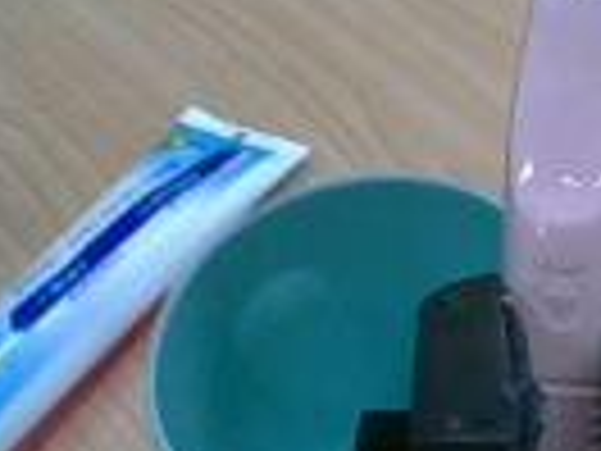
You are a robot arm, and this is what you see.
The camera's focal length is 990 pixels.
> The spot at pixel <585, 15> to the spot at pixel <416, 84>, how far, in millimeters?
304 mm.
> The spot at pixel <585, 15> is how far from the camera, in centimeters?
9.8 cm.
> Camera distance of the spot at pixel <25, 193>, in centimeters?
41.1 cm.
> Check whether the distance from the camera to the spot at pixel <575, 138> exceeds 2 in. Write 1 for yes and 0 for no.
1
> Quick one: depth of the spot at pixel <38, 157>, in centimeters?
42.4 cm.
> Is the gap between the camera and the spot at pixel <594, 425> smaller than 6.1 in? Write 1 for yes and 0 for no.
1
